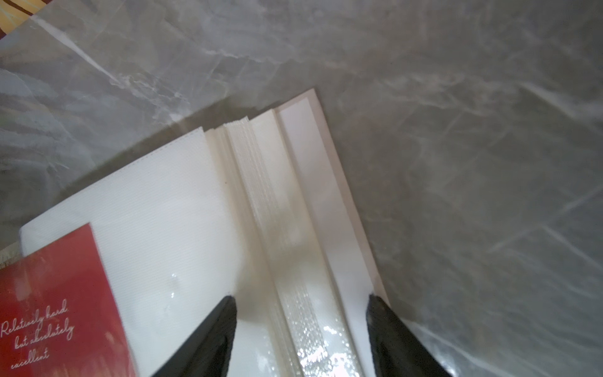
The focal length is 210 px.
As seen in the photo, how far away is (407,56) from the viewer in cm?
9.4

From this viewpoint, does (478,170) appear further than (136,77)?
No

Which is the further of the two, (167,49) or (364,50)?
(167,49)

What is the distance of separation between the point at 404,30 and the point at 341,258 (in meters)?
0.102

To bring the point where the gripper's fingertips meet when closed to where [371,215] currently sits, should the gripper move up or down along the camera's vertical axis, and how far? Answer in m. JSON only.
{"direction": "up", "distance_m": 0.039}

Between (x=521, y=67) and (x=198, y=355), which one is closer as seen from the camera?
(x=198, y=355)

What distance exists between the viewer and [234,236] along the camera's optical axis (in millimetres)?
108

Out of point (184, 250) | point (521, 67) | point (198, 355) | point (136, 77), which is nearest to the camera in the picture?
point (198, 355)

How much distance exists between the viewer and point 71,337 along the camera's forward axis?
12.5cm

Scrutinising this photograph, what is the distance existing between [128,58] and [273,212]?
0.140 metres

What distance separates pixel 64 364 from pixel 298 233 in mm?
161

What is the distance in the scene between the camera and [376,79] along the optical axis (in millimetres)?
98

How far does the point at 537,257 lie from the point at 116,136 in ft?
0.772

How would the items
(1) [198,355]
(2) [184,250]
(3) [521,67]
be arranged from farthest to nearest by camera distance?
(2) [184,250] → (3) [521,67] → (1) [198,355]

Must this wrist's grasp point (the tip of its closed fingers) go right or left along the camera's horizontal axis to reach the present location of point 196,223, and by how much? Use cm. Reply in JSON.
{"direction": "left", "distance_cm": 5.5}

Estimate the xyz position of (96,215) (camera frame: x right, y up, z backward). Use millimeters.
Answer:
(-119, -15, -123)

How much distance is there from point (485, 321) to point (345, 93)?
110mm

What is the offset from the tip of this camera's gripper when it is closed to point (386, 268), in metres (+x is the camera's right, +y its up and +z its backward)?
(0.039, 0.016, -0.003)

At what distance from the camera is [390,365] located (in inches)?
3.12

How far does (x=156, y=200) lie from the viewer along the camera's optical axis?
114 mm

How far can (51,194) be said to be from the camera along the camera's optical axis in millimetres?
165

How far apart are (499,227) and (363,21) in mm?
103

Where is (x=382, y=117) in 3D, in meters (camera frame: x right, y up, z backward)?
(0.038, 0.030, -0.098)

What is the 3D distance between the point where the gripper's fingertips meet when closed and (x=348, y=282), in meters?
0.025

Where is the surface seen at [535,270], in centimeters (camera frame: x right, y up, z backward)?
(9.3, -3.0, -8.3)

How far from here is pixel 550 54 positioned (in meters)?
0.081

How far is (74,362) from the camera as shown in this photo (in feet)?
0.409
